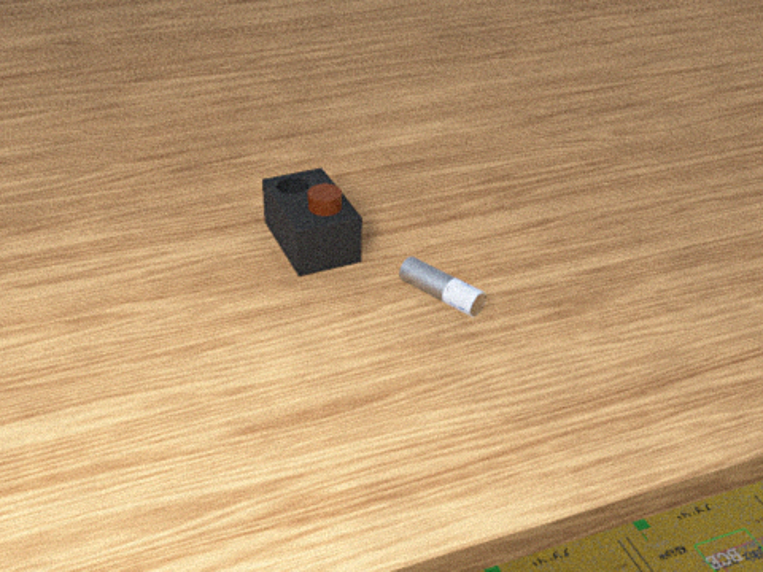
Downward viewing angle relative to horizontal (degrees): 36 degrees
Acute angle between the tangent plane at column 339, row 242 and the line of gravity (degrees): 0 degrees
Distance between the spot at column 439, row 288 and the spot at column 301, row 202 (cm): 13.8 centimetres
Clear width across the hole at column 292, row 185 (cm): 2.8 centimetres
